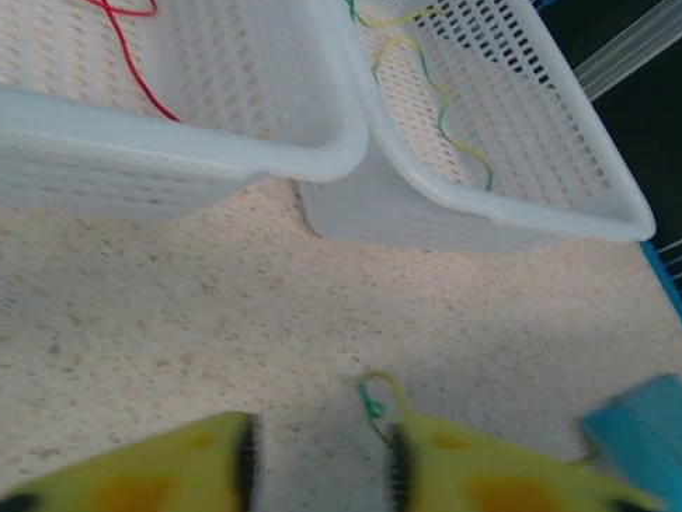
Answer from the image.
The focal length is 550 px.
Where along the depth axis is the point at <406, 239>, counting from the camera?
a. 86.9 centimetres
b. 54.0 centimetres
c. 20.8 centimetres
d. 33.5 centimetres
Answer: d.
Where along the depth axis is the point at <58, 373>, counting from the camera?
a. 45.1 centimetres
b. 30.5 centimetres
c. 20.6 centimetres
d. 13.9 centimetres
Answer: c.
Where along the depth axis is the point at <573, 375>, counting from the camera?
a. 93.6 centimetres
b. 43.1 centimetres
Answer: b.
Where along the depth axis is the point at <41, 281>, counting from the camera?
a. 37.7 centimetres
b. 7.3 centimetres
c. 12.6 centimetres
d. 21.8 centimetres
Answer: d.
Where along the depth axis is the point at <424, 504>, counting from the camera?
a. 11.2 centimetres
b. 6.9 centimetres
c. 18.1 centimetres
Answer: b.
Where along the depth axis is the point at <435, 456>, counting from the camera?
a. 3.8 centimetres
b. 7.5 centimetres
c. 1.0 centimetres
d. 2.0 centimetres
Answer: b.
